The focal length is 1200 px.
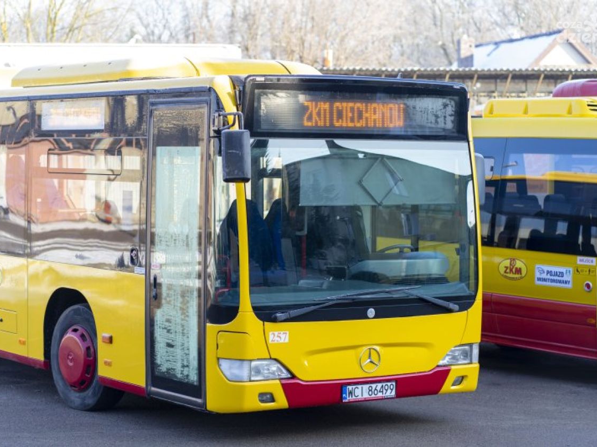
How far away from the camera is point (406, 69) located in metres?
31.2

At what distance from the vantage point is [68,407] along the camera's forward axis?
9800 millimetres

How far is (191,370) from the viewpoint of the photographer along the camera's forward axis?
27.1ft

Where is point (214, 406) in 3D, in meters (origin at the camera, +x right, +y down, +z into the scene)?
(-0.57, 1.24, 8.07)

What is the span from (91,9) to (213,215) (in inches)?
1819

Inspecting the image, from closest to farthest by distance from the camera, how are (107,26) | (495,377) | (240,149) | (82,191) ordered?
(240,149), (82,191), (495,377), (107,26)

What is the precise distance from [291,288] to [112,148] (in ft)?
6.60

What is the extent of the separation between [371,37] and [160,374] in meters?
57.7

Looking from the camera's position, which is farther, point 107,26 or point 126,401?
point 107,26

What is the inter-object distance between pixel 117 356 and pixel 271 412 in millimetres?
1404

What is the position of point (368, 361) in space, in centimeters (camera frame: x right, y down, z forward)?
(49, 97, 838)

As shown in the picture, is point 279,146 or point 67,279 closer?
point 279,146

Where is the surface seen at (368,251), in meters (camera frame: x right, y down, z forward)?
(0.49, 0.20, 8.32)

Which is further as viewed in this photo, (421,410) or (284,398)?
(421,410)

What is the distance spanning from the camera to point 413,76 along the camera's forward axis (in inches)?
1307

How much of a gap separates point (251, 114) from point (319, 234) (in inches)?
37.3

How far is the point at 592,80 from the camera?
14259 mm

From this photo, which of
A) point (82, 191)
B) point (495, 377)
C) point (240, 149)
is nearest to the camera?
point (240, 149)

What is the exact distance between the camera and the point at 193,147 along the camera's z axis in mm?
8261

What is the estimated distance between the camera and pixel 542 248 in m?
11.8

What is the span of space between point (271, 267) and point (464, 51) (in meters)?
72.9

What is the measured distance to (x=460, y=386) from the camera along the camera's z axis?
8.83 metres

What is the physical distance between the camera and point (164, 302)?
8.47 metres
